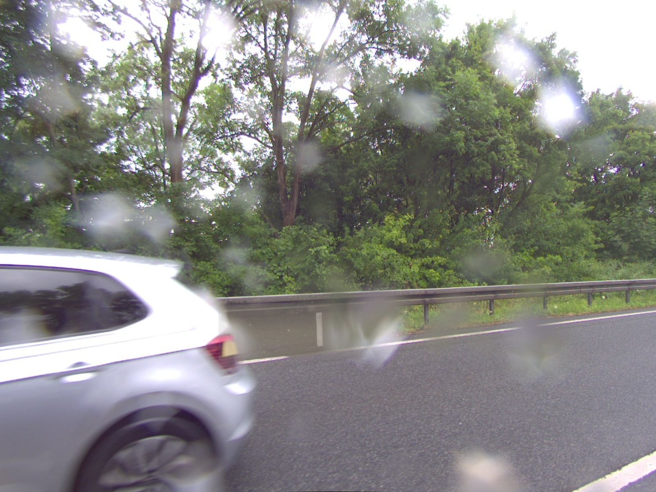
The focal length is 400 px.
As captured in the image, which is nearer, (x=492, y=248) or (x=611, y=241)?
(x=492, y=248)

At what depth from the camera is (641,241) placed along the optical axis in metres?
18.1

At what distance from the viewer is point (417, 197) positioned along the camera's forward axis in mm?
12972

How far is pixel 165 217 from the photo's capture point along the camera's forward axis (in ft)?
32.2

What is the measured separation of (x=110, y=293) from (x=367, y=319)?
6.93 m

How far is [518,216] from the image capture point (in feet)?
51.6

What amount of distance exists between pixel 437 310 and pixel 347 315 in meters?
2.12

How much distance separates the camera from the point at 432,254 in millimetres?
12086

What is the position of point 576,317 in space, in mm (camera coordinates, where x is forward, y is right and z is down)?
(8769, 5476, 1525)

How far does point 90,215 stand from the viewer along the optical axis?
8195 millimetres

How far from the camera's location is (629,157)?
19217 mm

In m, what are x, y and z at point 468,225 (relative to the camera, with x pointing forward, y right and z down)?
(12.55, 4.40, -0.62)

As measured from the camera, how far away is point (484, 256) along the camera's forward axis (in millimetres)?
13071

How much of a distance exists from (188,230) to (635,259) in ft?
61.4

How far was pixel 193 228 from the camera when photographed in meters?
9.70

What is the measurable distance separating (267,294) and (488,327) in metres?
6.14

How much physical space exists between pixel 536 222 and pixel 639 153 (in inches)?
307

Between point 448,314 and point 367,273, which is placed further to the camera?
point 367,273

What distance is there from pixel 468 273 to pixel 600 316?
467 centimetres

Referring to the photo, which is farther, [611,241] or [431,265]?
[611,241]

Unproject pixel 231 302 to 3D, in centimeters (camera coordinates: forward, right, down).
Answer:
(369, -87, 49)

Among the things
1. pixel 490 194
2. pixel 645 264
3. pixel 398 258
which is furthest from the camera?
pixel 645 264

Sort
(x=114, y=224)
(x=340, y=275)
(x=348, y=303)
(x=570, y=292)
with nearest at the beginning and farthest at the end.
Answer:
(x=348, y=303), (x=114, y=224), (x=340, y=275), (x=570, y=292)
